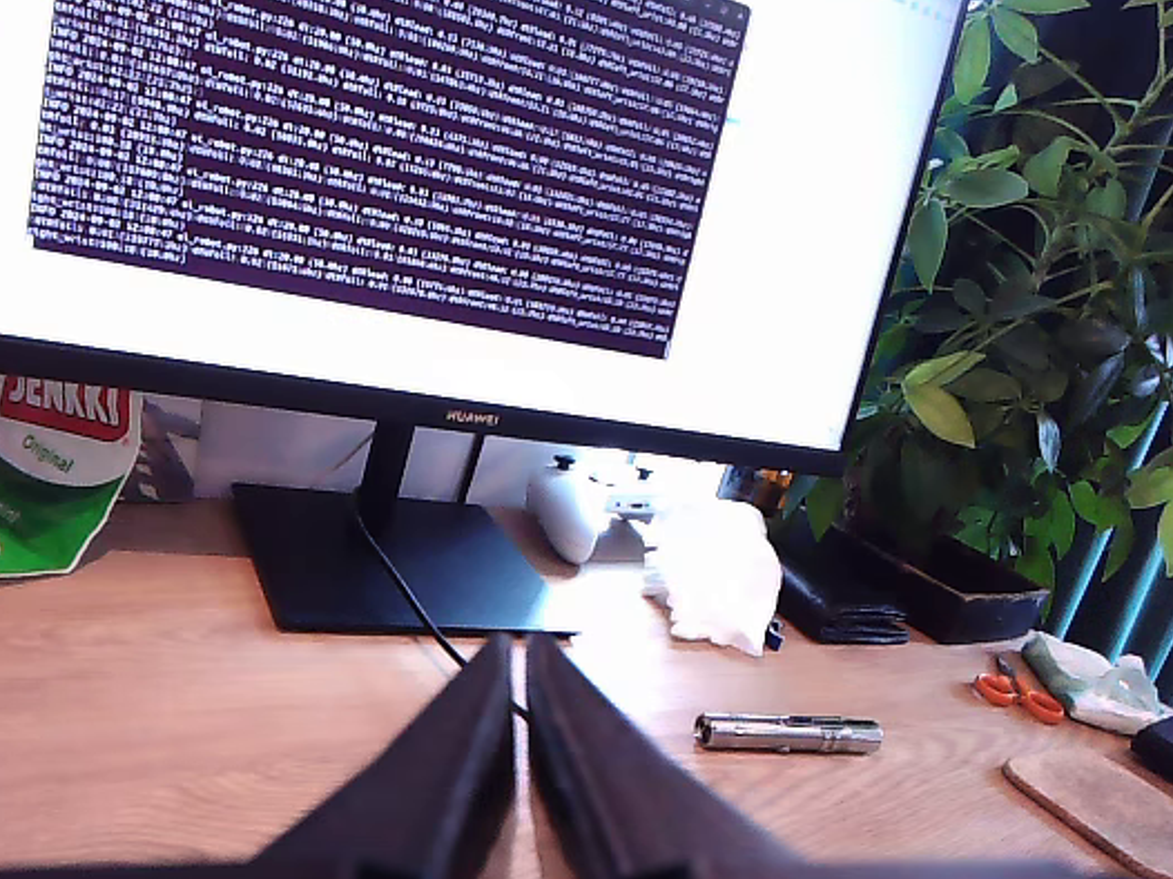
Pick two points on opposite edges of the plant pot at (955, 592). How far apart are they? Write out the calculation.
Real span ≈ 15.0 cm
Edges: (846, 540), (1025, 630)
Span in pixels = √((1025 − 846)² + (630 − 540)²) = 200 px
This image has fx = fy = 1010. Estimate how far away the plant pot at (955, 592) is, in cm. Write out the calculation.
Depth = focal length × real span ÷ span in pixels = 1010 × 15.0 ÷ 200 = 75.8 cm
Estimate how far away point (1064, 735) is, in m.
0.651
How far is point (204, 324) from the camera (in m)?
0.495
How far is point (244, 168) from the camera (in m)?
0.483
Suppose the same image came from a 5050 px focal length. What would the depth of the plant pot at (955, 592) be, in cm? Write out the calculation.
Depth = focal length × real span ÷ span in pixels = 5050 × 15.0 ÷ 200 = 378.8 cm
